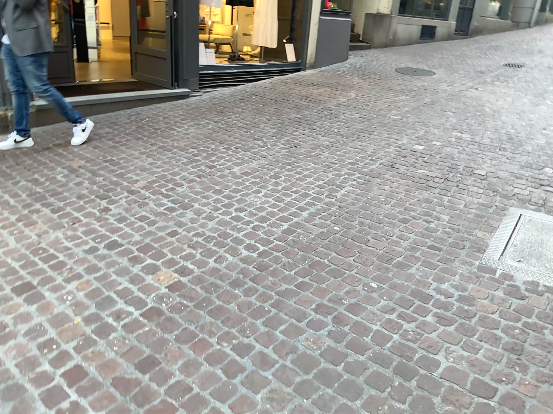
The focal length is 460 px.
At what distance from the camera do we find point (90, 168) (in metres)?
3.86

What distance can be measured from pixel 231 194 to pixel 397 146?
1961 mm

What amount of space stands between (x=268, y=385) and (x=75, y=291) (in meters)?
1.16

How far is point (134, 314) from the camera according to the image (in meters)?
2.16

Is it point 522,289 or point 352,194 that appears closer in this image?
point 522,289

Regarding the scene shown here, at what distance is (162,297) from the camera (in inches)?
90.1

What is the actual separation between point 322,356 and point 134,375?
2.53 ft

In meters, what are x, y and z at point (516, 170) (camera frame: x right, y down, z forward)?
(2.11, -0.32, 3.96)

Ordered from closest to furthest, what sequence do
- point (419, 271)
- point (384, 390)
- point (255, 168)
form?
1. point (384, 390)
2. point (419, 271)
3. point (255, 168)

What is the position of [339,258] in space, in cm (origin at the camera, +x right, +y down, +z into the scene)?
(39, 30, 265)

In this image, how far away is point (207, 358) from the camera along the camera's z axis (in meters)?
1.92

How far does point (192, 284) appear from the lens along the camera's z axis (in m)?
2.40

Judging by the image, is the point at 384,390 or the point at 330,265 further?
the point at 330,265

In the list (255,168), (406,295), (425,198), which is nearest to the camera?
(406,295)

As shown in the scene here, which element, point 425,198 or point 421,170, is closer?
point 425,198

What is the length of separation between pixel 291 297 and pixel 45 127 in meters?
3.70

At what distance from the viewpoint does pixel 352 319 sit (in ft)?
7.07

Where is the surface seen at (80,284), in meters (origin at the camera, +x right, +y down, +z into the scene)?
(-1.00, 0.40, 2.39)

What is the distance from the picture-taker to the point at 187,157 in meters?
4.13

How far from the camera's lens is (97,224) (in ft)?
9.80

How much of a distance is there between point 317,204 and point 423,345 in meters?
1.50

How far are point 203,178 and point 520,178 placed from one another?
2.62 metres

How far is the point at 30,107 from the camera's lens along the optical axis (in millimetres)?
4242
